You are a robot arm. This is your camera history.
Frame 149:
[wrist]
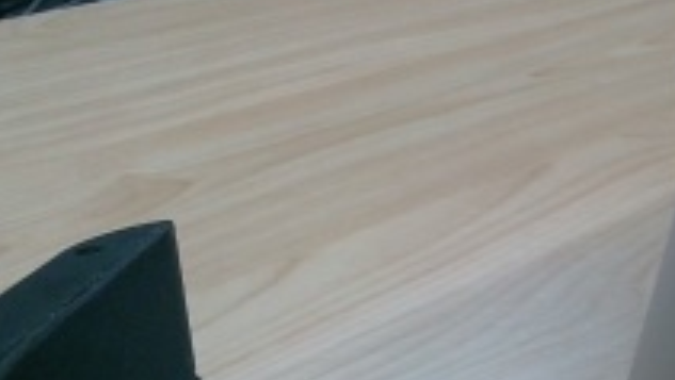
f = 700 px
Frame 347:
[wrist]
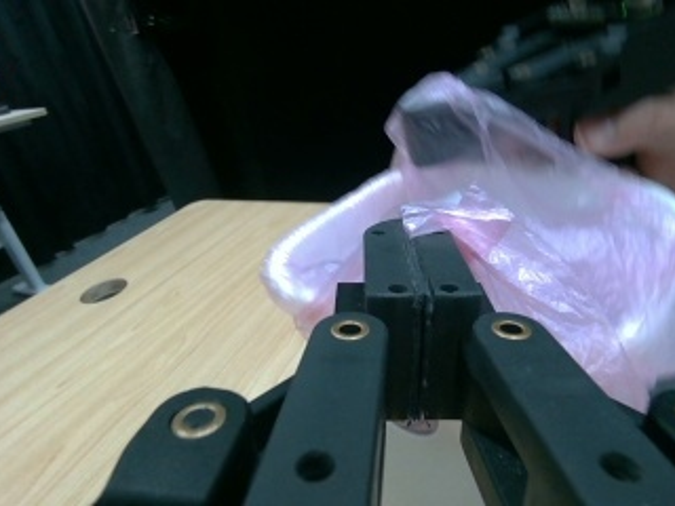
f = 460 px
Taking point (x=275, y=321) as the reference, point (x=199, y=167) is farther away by 1203 mm.
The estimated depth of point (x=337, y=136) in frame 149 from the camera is 313 mm.
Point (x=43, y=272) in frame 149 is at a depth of 84 mm.
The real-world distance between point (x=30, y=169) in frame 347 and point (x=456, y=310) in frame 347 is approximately 2619 mm.
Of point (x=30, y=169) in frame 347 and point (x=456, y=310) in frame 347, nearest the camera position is point (x=456, y=310) in frame 347.
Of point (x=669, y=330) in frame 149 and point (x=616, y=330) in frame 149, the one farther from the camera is point (x=616, y=330) in frame 149.
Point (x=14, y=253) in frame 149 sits 270 mm from the camera.
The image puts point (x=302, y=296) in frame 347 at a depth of 135 mm.
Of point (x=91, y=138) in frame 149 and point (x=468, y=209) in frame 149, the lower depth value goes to point (x=468, y=209) in frame 149.
